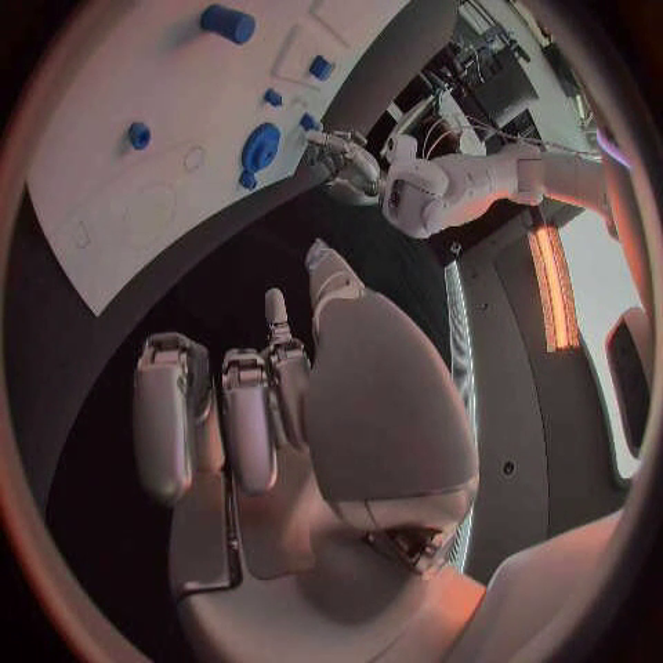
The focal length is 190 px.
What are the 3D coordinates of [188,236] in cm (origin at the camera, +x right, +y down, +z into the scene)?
(-19.4, -10.6, 20.6)

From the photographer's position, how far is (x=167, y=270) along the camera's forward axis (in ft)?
0.655

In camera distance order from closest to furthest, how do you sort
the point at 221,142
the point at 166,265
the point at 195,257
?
the point at 221,142 → the point at 166,265 → the point at 195,257

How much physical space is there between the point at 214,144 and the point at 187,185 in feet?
0.146

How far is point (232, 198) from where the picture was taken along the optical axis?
22.8 centimetres

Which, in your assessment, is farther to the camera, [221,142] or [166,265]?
[166,265]

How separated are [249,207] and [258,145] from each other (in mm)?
146

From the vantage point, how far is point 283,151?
0.814 ft

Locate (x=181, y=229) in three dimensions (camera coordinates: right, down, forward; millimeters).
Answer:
(-177, -99, 173)

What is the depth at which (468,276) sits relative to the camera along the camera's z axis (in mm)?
2078

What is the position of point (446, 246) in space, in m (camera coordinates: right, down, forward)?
(1.882, -1.070, 2.460)

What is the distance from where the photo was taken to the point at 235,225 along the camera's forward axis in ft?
1.005

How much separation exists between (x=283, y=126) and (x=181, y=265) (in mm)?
224

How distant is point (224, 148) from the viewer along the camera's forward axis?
0.481 feet

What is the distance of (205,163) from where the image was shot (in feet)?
0.457

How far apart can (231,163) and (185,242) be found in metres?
0.109

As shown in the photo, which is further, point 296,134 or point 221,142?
point 296,134

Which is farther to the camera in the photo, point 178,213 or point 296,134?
point 296,134

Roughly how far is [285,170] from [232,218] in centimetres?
12.4

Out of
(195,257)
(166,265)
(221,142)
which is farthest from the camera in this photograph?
(195,257)

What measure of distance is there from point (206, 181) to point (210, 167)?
1.5cm

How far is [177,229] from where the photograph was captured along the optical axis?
6.55 inches

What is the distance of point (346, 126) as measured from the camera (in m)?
0.348
